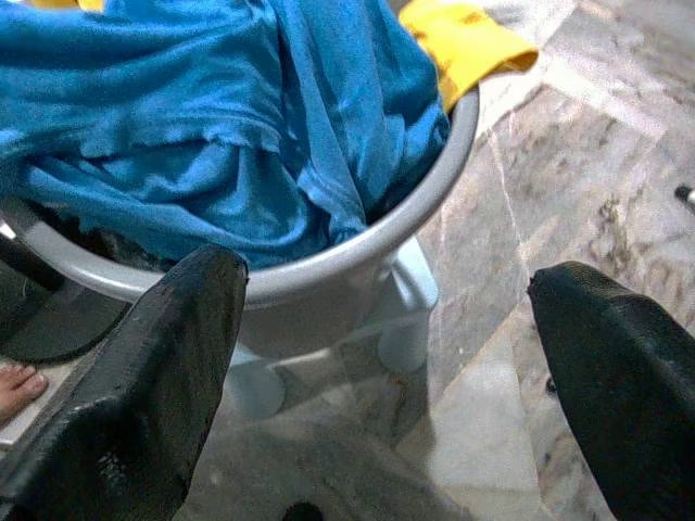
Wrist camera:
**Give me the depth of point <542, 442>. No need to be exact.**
75 centimeters

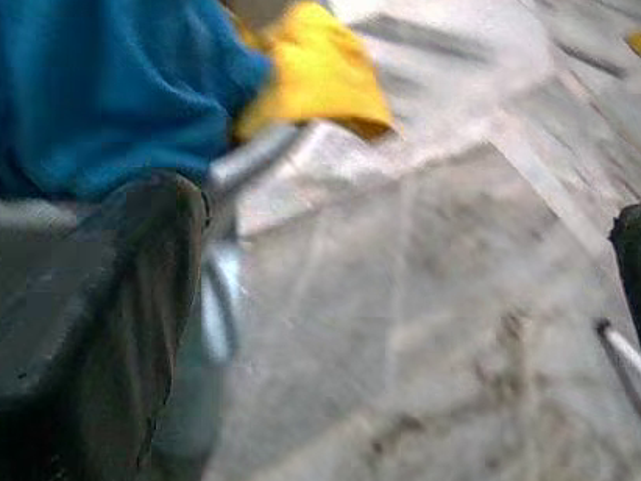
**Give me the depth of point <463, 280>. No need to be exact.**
108 centimeters

